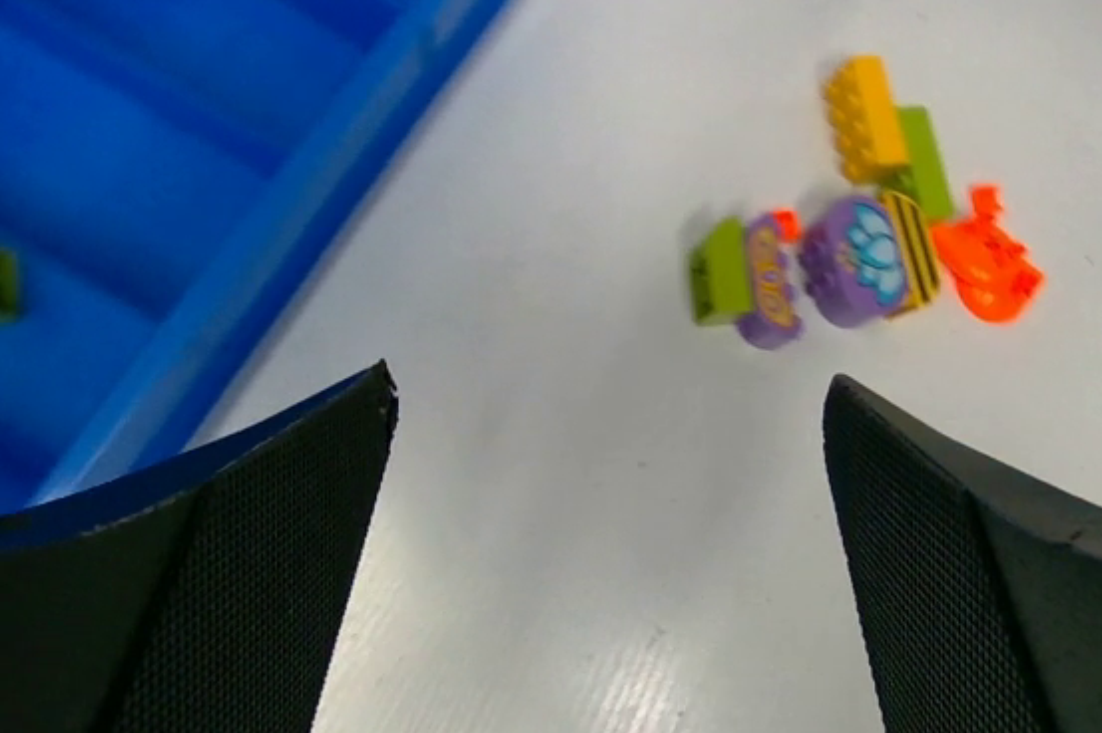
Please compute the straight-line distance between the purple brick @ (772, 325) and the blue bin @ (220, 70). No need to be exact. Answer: roughly 29cm
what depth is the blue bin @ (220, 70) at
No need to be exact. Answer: roughly 37cm
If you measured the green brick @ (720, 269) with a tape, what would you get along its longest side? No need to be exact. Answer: roughly 4cm
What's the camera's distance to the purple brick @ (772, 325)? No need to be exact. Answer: roughly 37cm
